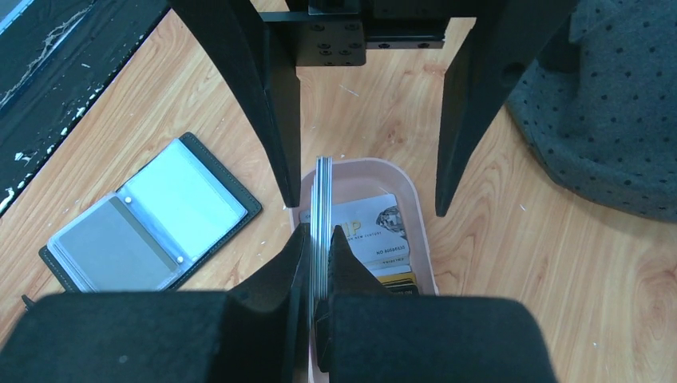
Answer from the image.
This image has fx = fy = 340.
Prompt: From this vantage point, how far off is the point at x=560, y=267? (Unit: millimetres) A rough figure will do. Just the number.
Response: 305

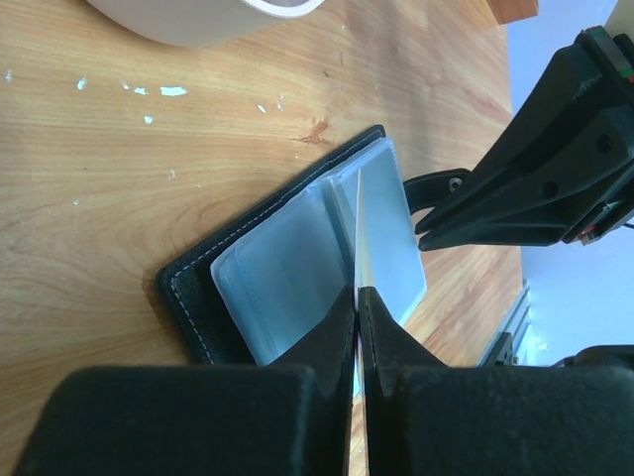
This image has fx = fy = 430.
Prompt: From this vantage point, how far off is the point at x=162, y=347? (Unit: millimetres) A rough figure will do. Just the number.
Response: 126

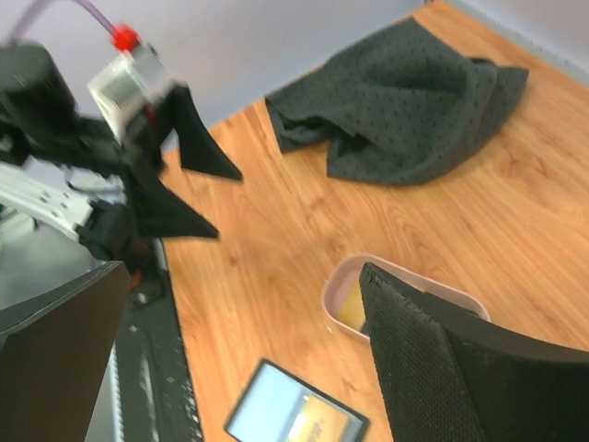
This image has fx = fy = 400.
Prompt: From this vantage point, how far off is the point at x=199, y=132? (Unit: millimetres) A rough figure will do. Just the number.
Response: 416

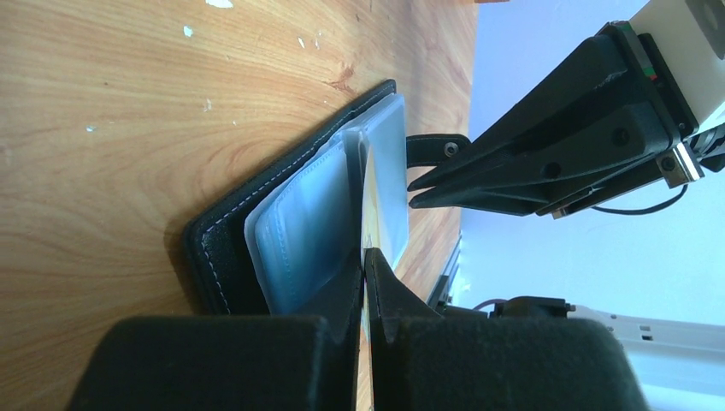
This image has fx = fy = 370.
Prompt: From this vantage point, how far off is the point at x=79, y=230? (Unit: millimetres) A rough figure will do. Just the number.
Response: 64

